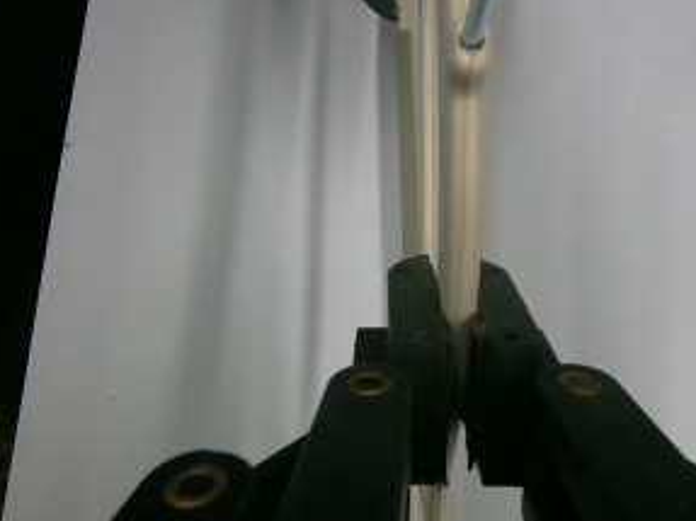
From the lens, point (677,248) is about 20 cm away.
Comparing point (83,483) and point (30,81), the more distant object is point (30,81).
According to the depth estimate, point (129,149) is 20 cm from the camera.
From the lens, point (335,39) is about 21 cm away.
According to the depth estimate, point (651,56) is 21 cm from the camera.
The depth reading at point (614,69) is 21 cm.
